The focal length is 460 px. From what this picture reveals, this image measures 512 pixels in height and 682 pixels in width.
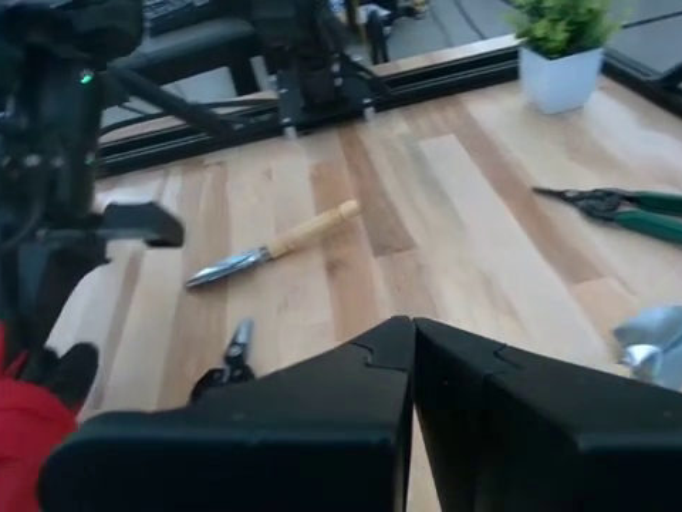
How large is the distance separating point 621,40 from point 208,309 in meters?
3.083

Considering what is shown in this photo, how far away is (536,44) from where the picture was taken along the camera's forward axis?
19.17 inches

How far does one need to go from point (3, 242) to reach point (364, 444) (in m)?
0.343

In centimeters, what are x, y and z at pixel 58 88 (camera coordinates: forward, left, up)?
(32.4, 19.1, 11.4)

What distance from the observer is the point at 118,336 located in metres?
0.394

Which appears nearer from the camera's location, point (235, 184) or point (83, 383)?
point (83, 383)

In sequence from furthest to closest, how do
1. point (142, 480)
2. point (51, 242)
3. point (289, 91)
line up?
point (289, 91) → point (51, 242) → point (142, 480)

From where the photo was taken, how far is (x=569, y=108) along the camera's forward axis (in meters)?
0.522

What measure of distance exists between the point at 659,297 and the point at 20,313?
43.2 cm

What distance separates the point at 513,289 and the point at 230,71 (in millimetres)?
742

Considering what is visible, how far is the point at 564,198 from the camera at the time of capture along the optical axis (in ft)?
1.335

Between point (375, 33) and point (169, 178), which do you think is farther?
point (375, 33)

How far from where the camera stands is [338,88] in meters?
0.616

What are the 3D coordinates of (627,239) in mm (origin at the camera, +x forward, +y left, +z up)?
(357, -230, 13)

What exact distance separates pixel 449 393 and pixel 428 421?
1.5 cm

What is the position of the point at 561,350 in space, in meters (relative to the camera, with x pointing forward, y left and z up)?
(0.295, -0.145, -0.062)

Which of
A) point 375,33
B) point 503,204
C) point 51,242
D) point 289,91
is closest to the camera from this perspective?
point 51,242

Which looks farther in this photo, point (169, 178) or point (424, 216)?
point (169, 178)

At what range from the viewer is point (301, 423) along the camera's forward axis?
0.135 feet

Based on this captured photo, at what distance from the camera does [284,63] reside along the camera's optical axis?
2.288 feet

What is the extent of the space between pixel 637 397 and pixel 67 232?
34.1 centimetres

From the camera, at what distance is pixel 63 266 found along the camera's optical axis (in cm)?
32.6

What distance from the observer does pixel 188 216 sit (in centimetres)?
51.6
